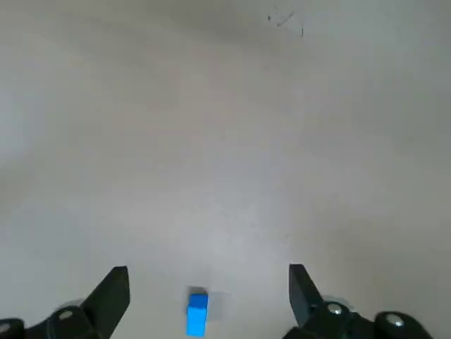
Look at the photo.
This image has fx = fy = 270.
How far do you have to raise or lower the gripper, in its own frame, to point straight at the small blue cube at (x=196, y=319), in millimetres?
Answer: 118 millimetres down
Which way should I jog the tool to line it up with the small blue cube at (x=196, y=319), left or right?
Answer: left
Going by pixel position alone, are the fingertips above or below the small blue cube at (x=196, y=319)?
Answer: above
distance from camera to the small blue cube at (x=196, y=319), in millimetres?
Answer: 288 millimetres
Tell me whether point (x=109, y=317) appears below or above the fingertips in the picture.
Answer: below
